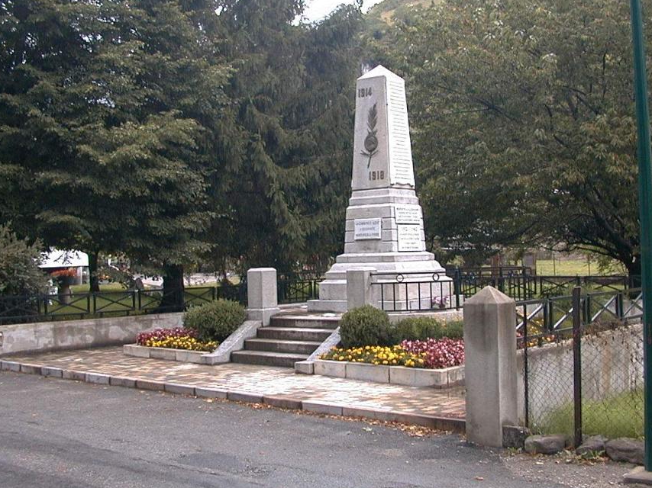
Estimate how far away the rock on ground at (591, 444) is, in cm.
801.6
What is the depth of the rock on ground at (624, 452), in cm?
776.2
